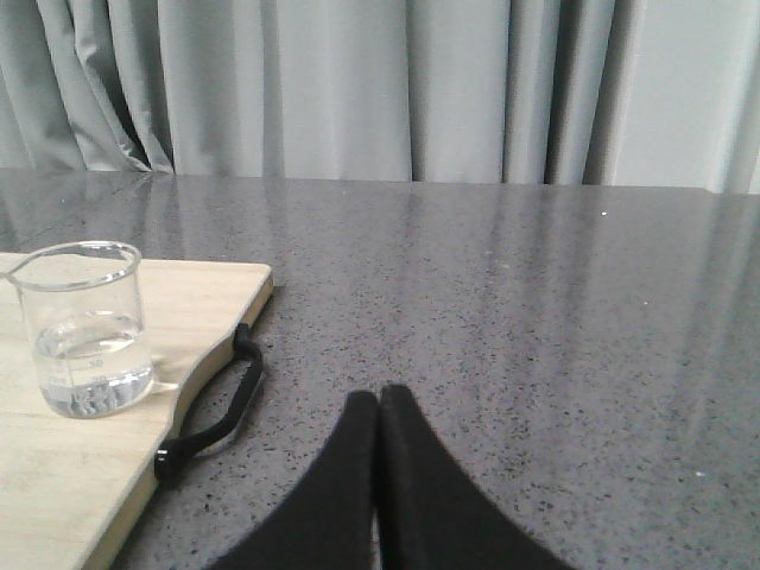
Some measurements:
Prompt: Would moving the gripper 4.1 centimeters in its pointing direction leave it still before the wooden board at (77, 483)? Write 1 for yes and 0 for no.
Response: 1

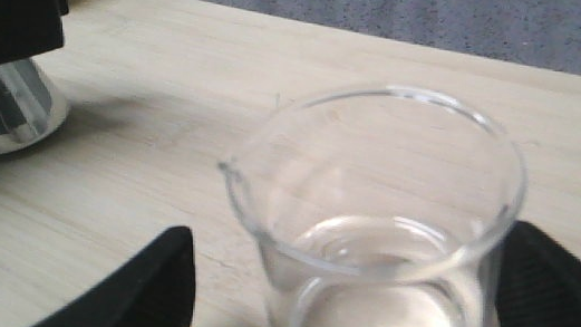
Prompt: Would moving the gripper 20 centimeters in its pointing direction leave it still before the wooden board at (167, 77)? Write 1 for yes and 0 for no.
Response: 0

